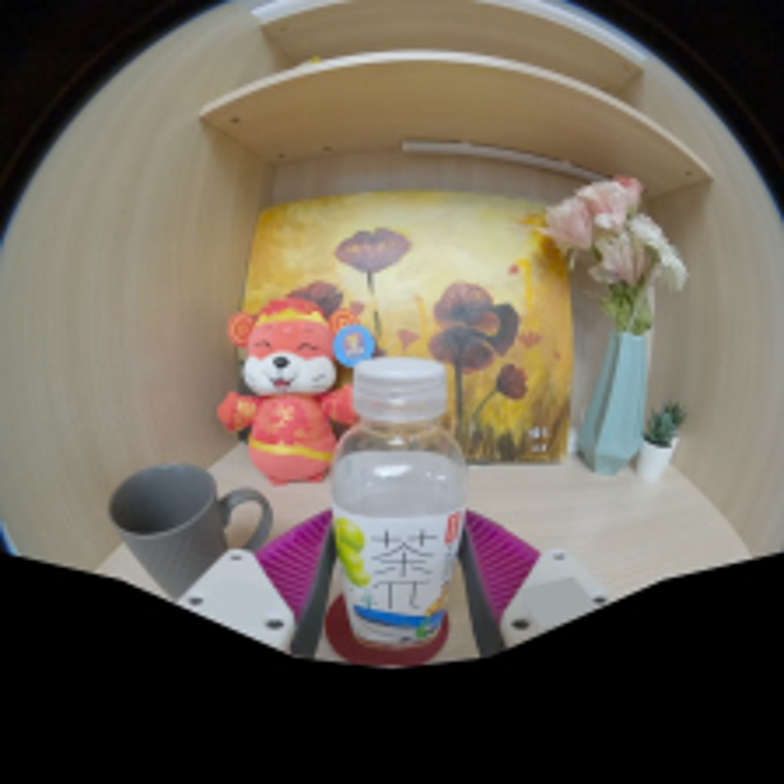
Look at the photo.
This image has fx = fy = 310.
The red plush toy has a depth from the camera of 12.5 inches.
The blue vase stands 7.5 inches high.
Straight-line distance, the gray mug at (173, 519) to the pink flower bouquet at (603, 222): 19.6 inches.
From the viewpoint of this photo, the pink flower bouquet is 9.1 inches away.
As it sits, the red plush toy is 8.4 inches tall.
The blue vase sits 13.0 inches from the camera.
